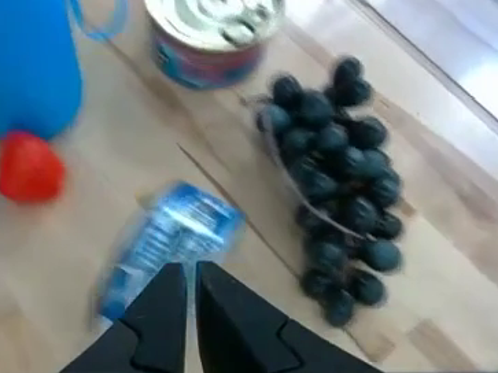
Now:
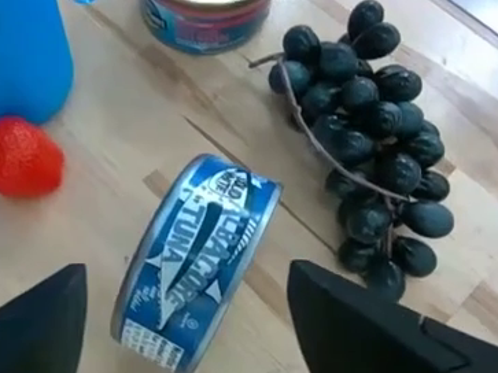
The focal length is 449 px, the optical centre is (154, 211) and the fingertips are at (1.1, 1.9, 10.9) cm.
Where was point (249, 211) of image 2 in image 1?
[215, 236]
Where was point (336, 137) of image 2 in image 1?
[306, 176]
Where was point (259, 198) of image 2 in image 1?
[227, 226]
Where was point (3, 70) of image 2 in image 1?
[20, 92]
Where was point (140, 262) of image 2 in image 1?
[117, 268]
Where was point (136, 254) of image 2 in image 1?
[119, 261]
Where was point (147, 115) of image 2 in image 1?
[145, 140]
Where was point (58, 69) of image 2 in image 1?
[66, 91]
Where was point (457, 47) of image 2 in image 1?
[433, 104]
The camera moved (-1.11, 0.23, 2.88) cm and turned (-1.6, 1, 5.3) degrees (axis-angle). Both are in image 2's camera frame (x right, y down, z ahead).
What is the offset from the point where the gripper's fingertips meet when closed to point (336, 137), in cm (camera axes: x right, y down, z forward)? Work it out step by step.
Same point in image 1: (306, 176)
Lens distortion: small
With the camera's turn undone = (306, 176) rotated by (1.6, -1, -5.3) degrees = (293, 150)
Shift in x = 293 - 336 = -43 px
Pixels from centre = 293 - 154 = 139 px
Depth = (focal length × move right - pixels from centre × move ahead) / shift = (449 × (-1.11) - 139 × 2.88) / (-43) = (-498.39 - 400.32) / (-43) = -898.71 / (-43) = 20.9 cm
Right of the camera = (x - centre x) × depth / focal length = (336 - 154) × 20.9 / 449 = 8.5 cm
Down from the camera = (y - centre y) × depth / focal length = (137 - 211) × 20.9 / 449 = -3.4 cm
From the fingertips = (right, down, depth) - fingertips = (8.5, -3.4, 20.9) - (1.1, 1.9, 10.9) = (7.4, -5.3, 10.0) cm
Between the fingers? no
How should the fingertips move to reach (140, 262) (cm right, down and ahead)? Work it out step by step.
Same point in image 1: (117, 268)
Lens distortion: small
With the camera's turn undone = (117, 268) rotated by (1.6, -1, -5.3) degrees = (114, 259)
Shift in x = 114 - 140 = -26 px
Pixels from centre = 114 - 154 = -40 px
Depth = (focal length × move right - pixels from centre × move ahead) / shift = (449 × (-1.11) - (-40) × 2.88) / (-26) = (-498.39 - (-115.2)) / (-26) = -383.19 / (-26) = 14.7 cm
Right of the camera = (x - centre x) × depth / focal length = (140 - 154) × 14.7 / 449 = -0.5 cm
Down from the camera = (y - centre y) × depth / focal length = (262 - 211) × 14.7 / 449 = 1.7 cm
From the fingertips = (right, down, depth) - fingertips = (-0.5, 1.7, 14.7) - (1.1, 1.9, 10.9) = (-1.6, -0.2, 3.8) cm
Between the fingers? no
